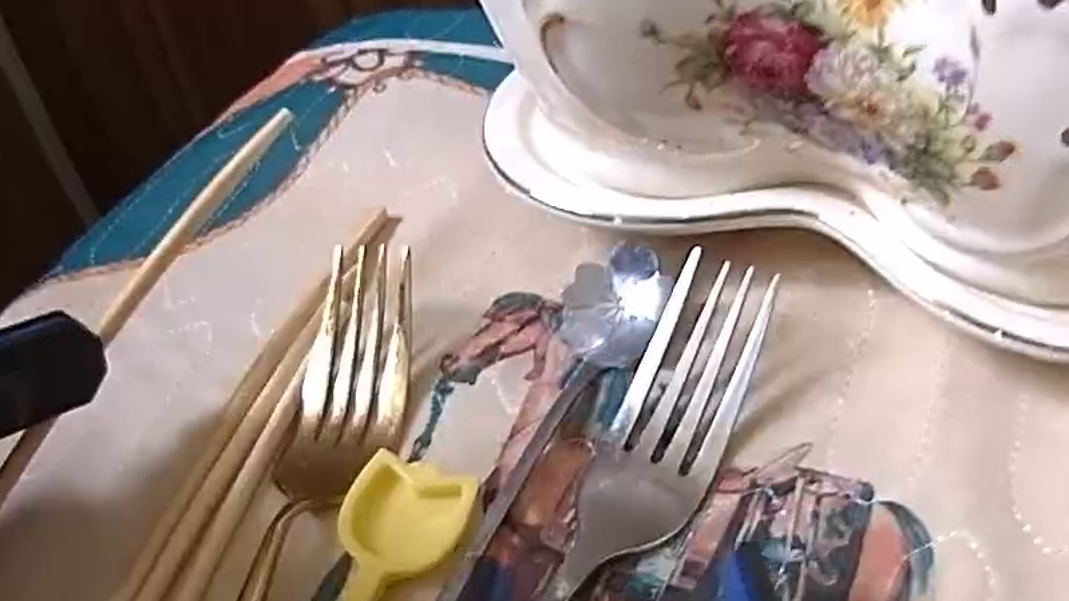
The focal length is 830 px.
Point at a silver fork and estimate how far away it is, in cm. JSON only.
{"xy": [653, 465], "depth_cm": 15.7}
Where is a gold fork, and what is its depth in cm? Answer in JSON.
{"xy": [355, 387], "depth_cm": 17.8}
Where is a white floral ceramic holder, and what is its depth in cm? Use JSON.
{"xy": [950, 18], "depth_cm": 10.9}
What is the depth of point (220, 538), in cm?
15.4
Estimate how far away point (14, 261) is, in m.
0.481
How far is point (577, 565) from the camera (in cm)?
14.5
